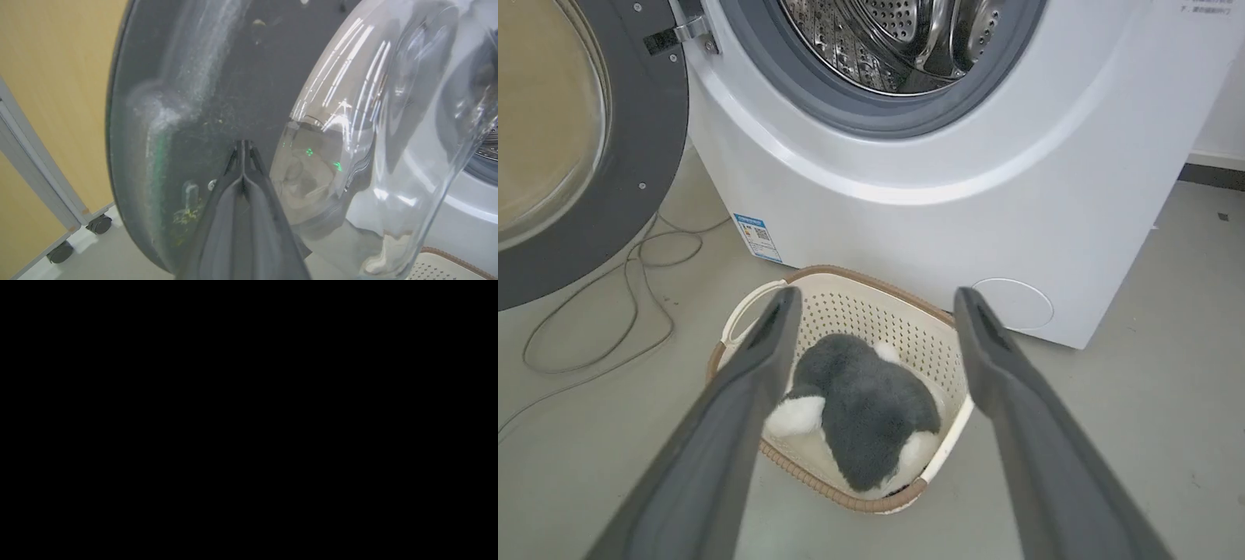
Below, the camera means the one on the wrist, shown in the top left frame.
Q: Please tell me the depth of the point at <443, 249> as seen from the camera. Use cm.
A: 45.1 cm
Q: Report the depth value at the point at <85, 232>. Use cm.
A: 68.9 cm
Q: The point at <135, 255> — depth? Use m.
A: 0.588 m
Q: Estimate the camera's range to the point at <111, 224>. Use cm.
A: 69.2 cm
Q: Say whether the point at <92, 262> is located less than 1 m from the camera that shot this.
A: yes
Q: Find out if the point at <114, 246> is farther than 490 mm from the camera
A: yes
